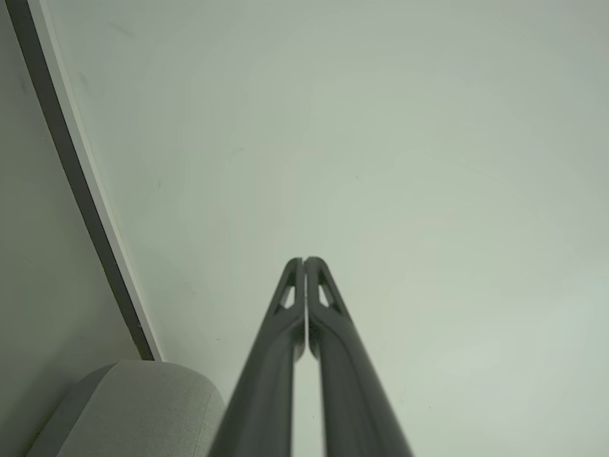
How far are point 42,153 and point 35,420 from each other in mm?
489

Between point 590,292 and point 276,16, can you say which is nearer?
point 276,16

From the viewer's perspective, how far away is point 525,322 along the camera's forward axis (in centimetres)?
76.4

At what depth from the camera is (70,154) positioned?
0.574 m

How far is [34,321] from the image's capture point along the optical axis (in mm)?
537

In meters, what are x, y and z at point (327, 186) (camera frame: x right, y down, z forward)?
(0.042, -0.081, 0.607)

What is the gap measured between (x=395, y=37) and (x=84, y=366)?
0.882 m

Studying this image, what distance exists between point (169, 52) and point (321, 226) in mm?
417

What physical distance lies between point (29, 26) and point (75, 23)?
0.257 ft

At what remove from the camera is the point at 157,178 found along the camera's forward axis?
61.5cm

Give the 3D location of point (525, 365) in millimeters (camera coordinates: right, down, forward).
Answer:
(595, 371, 851)

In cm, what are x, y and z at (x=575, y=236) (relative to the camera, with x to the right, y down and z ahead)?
(54.1, 1.6, 62.6)

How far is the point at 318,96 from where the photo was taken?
0.516 meters

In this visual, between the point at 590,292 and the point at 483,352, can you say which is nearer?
the point at 590,292

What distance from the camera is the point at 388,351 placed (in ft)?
2.834

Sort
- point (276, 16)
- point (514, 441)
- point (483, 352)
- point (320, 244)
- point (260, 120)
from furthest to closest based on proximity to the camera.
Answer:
point (514, 441)
point (483, 352)
point (320, 244)
point (260, 120)
point (276, 16)

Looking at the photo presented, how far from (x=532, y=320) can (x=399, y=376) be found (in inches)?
14.89

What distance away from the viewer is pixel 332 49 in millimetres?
477

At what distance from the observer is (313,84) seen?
0.506 meters

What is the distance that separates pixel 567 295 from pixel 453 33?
0.626 meters

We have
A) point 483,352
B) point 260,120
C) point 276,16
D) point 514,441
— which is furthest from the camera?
point 514,441

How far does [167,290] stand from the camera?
790 mm

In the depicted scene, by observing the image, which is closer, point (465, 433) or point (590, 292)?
point (590, 292)
